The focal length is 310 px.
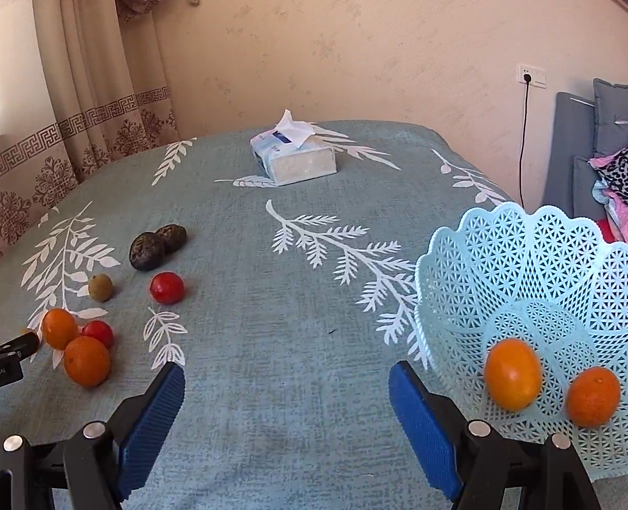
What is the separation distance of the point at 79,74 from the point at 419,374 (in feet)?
2.997

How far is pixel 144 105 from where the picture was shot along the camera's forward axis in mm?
984

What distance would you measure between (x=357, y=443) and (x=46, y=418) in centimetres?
23.0

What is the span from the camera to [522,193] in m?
1.310

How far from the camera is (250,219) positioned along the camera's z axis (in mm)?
353

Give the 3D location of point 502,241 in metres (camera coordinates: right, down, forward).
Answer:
(0.158, -0.015, 0.228)

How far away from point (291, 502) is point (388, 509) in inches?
1.94

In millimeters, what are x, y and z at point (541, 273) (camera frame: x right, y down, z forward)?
(195, 10, 216)

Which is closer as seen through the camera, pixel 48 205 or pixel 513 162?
pixel 48 205

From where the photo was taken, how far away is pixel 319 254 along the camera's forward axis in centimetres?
29.1

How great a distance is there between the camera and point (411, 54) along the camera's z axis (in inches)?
39.35

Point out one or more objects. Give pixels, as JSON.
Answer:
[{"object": "pale blue lattice basket", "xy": [557, 266]}]

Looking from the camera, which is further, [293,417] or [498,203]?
[498,203]

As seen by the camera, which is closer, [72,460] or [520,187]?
[72,460]

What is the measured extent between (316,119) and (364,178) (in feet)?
2.828

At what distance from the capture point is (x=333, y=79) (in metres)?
1.067

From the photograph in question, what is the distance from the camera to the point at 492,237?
0.747 ft

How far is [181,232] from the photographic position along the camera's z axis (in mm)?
322
